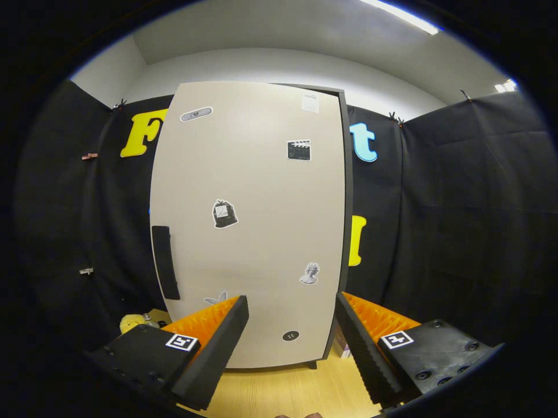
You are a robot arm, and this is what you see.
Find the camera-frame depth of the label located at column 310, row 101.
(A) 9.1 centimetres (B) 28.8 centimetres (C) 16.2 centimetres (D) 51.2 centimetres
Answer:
(B)
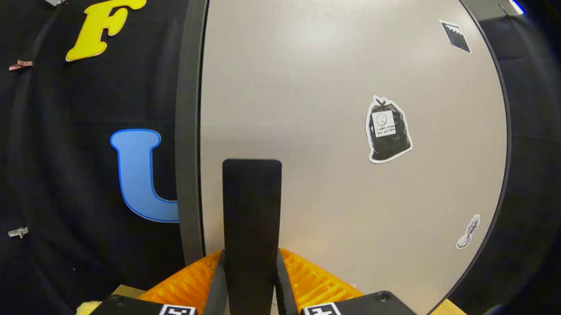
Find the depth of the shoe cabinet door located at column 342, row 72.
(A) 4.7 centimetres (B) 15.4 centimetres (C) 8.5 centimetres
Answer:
(B)
